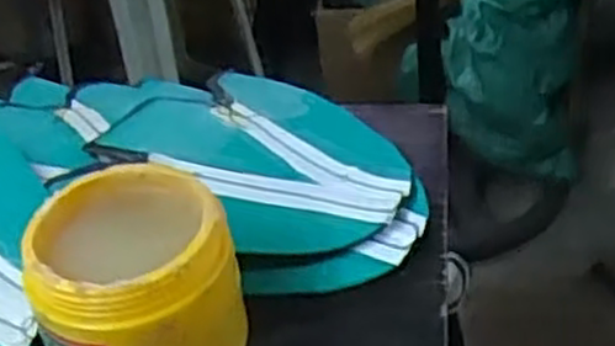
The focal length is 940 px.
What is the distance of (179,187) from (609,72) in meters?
1.327

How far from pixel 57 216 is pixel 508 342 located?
1.080 meters

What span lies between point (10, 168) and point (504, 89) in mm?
1109

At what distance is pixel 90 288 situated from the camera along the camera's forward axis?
0.395m

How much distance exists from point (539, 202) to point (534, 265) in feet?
0.387

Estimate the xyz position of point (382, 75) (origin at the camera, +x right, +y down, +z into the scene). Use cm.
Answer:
(14.2, -18.4, 177.4)

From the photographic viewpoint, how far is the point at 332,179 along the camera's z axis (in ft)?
1.801

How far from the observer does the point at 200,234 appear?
411 millimetres

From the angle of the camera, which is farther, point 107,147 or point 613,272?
point 613,272

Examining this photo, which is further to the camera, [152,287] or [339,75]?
[339,75]

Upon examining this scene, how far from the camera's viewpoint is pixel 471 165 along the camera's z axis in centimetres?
159.6

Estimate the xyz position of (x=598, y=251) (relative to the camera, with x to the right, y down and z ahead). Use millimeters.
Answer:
(482, 131, 1551)

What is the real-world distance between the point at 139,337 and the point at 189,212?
64 mm

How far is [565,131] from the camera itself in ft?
5.228

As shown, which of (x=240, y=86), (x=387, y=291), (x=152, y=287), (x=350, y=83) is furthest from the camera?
(x=350, y=83)

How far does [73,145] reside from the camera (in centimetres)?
59.4

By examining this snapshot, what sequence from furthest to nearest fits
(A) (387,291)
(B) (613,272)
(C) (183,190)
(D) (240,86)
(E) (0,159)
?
(B) (613,272) → (D) (240,86) → (E) (0,159) → (A) (387,291) → (C) (183,190)

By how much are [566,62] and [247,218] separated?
3.684ft

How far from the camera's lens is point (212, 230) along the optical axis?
41.4 cm

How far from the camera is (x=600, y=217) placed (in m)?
1.598

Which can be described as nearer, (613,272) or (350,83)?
(613,272)

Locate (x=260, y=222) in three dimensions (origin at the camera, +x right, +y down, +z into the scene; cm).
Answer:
(-2.6, 2.7, 52.5)

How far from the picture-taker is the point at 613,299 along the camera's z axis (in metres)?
1.441
